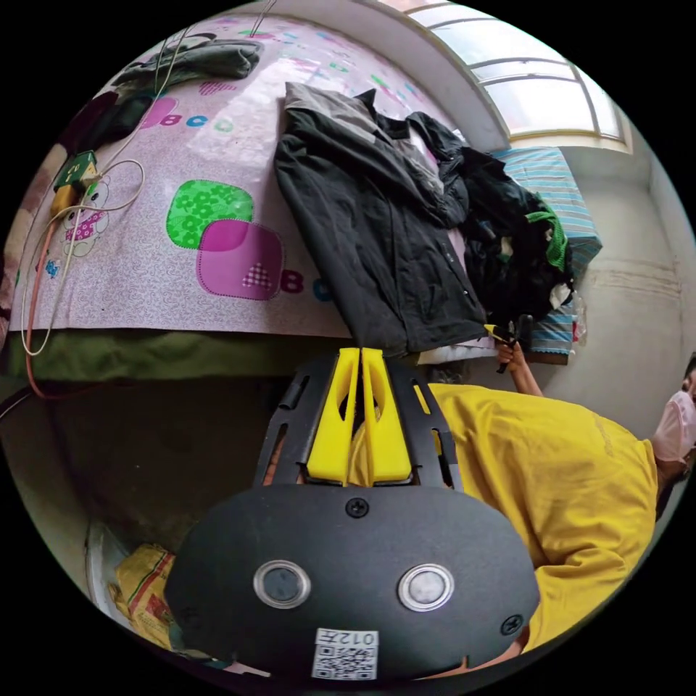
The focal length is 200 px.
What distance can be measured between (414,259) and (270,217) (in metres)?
0.35

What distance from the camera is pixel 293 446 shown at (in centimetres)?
6.8

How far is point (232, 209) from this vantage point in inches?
9.04

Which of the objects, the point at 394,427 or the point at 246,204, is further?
the point at 246,204

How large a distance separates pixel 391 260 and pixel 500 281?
0.80 meters

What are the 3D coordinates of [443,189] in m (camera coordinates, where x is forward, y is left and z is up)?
(0.589, -0.355, 0.632)

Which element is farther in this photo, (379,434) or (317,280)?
(317,280)

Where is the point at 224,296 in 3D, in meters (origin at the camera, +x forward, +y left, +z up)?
(0.238, 0.172, 0.076)

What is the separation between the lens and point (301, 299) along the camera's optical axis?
31.5 centimetres

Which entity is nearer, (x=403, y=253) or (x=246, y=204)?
(x=246, y=204)

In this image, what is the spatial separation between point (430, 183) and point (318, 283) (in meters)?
0.54

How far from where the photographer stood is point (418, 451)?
66mm

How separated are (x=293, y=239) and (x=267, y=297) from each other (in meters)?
0.11

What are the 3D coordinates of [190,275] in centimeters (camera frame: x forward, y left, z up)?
(20.8, 21.3, 10.2)

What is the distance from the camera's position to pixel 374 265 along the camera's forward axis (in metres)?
0.39

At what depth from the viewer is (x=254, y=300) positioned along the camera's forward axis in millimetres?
267

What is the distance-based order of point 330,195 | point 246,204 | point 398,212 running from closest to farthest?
point 246,204
point 330,195
point 398,212

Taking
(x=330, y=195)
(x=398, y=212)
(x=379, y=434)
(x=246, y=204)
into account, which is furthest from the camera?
(x=398, y=212)

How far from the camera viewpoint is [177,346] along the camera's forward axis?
20.7 centimetres

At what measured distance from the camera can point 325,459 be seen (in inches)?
2.54

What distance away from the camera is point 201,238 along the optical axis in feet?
0.69

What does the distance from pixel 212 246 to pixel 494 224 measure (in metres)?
1.11

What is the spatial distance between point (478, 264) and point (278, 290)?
0.88 metres
